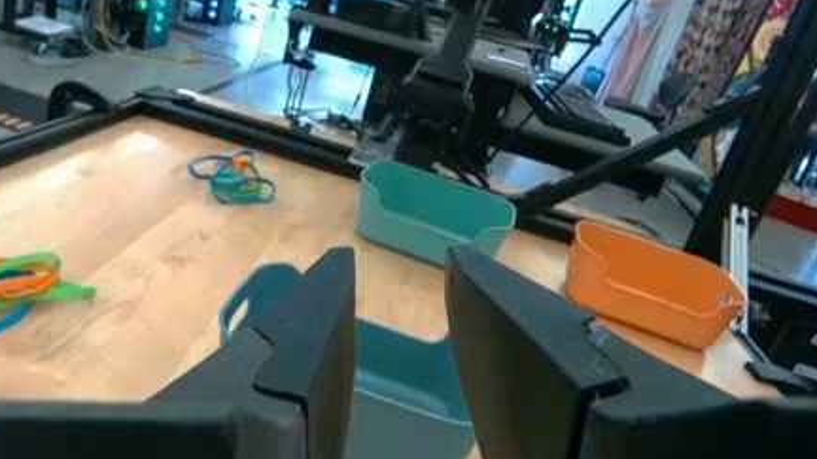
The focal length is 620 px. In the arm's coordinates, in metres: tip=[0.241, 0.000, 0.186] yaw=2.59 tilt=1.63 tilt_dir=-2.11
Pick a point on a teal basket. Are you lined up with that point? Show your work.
Teal basket: pixel (411, 425)
Spot straight below the gripper: below the picture
Error right in the picture ≈ 0.059 m
Error up in the picture ≈ 0.152 m
Picture right, in the arm's axes = (cos(yaw), sin(yaw)) = (cos(2.59), sin(2.59)) = (-0.852, 0.524)
Picture up, in the arm's axes = (-sin(yaw), cos(yaw)) = (-0.524, -0.852)
Move = error right × picture right + error up × picture up = 0.059 × (-0.852, 0.524) + 0.152 × (-0.524, -0.852) = (-0.130, -0.099) m
Target = tip + move = (0.241, 0.000) + (-0.130, -0.099) = (0.111, -0.099) m
Length of the move = √((-0.130)² + (-0.099)²) = 0.163 m
Lined up (within 0.02 m)? 0.163 ≥ 0.02, so no
